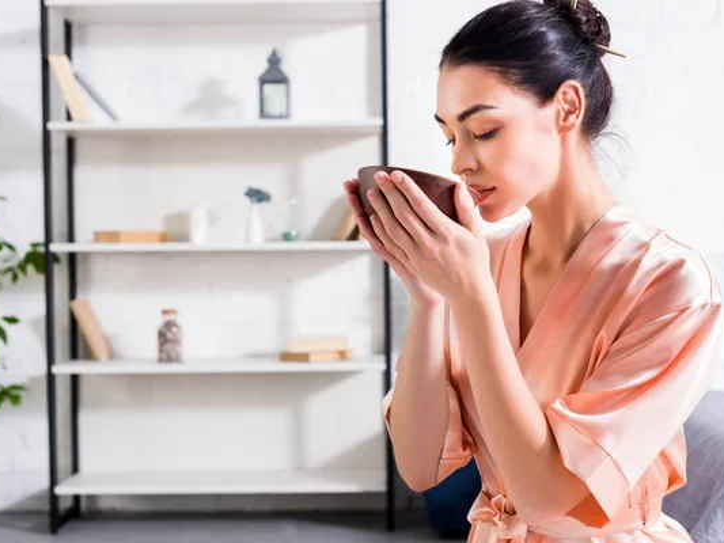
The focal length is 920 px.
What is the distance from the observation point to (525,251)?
3.67ft

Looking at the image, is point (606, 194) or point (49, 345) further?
point (49, 345)

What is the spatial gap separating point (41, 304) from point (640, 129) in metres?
2.29

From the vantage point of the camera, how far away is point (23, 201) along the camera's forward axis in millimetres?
3366

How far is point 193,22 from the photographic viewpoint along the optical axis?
3367 mm

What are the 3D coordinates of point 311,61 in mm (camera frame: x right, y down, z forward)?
(-185, -770, 3378)

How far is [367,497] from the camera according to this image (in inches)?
135

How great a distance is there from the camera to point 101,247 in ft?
10.0

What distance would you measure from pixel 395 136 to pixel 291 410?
108 cm

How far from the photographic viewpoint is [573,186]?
102 cm

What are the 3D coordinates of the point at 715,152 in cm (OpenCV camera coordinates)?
(129, -44, 340)

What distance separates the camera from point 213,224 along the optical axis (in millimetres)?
3390

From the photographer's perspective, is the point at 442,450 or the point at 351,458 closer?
the point at 442,450

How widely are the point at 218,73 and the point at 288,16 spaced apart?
1.12 ft

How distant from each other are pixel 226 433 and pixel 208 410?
108mm

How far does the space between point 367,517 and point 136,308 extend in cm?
114

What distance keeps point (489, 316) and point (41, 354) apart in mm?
2843

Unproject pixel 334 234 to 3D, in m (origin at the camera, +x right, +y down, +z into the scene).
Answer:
(-0.10, -0.14, 3.36)

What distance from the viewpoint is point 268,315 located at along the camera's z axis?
11.1 feet

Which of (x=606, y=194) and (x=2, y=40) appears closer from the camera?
(x=606, y=194)

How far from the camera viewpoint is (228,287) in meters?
3.39
